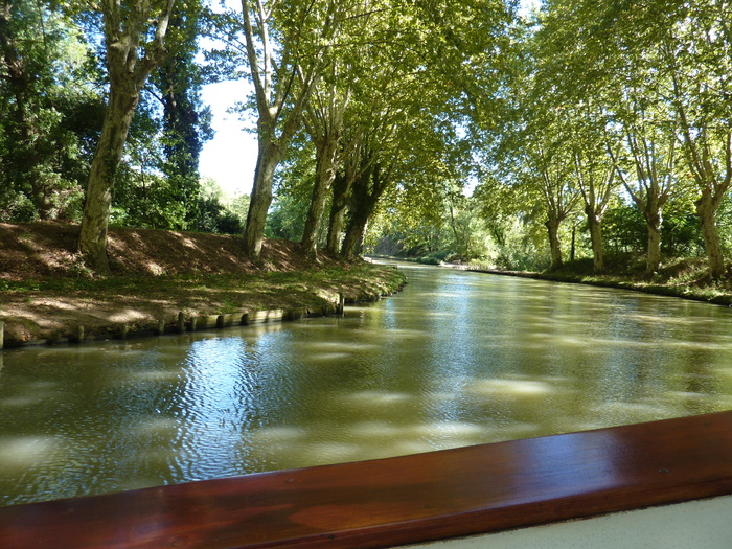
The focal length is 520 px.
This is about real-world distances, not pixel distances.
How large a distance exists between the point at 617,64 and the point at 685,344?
990 centimetres

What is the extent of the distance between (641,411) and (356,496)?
15.2 feet

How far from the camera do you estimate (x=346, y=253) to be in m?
25.1

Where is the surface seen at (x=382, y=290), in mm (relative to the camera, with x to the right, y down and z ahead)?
(504, 487, 16016)

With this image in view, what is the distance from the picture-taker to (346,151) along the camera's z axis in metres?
20.8

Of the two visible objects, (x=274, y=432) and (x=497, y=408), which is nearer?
(x=274, y=432)

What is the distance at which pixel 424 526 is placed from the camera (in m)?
0.99

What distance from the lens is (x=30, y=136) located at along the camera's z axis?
15.2 metres

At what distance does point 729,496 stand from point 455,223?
2062 inches

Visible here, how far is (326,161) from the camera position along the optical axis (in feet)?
65.7

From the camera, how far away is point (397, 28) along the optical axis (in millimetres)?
15398

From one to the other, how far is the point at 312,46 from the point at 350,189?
42.4 feet

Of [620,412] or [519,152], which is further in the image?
[519,152]

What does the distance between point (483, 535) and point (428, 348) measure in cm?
669

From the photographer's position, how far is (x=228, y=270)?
14.2m

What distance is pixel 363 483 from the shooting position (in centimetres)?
111

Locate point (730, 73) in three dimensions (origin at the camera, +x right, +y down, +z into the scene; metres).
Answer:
(10.11, -5.57, 14.30)

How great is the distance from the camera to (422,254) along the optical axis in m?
69.5

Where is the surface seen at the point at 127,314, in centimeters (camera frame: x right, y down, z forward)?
(-365, 61, 788)

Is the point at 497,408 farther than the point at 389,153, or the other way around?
the point at 389,153

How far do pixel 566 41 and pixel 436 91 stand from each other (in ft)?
14.1

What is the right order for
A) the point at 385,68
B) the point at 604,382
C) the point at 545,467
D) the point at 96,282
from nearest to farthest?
the point at 545,467
the point at 604,382
the point at 96,282
the point at 385,68

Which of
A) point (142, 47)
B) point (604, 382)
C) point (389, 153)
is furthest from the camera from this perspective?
point (389, 153)
